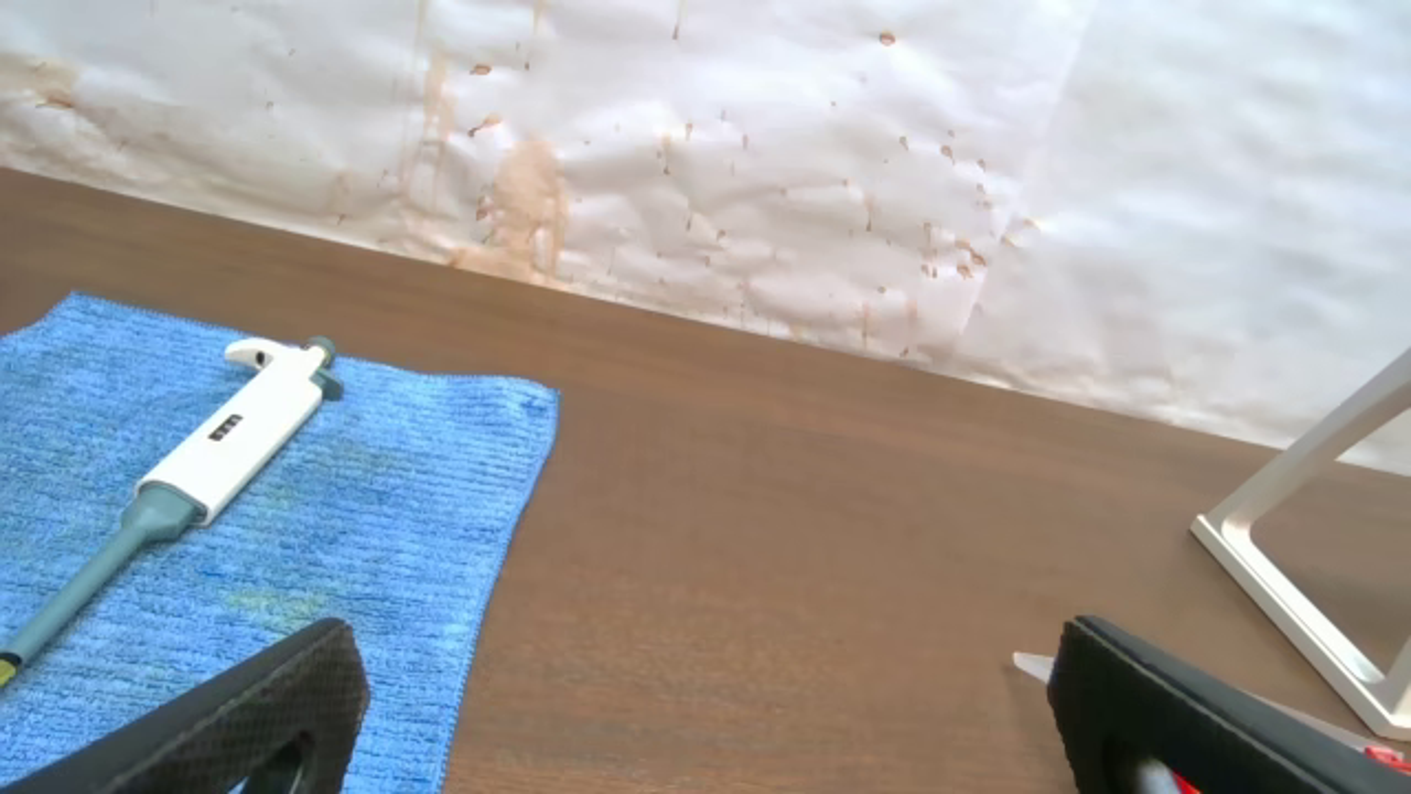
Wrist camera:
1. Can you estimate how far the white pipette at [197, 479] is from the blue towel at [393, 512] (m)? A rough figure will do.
0.08
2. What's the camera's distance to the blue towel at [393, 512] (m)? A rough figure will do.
0.33
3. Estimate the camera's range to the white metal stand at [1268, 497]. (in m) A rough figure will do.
0.46
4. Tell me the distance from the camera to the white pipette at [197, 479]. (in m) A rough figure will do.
0.30
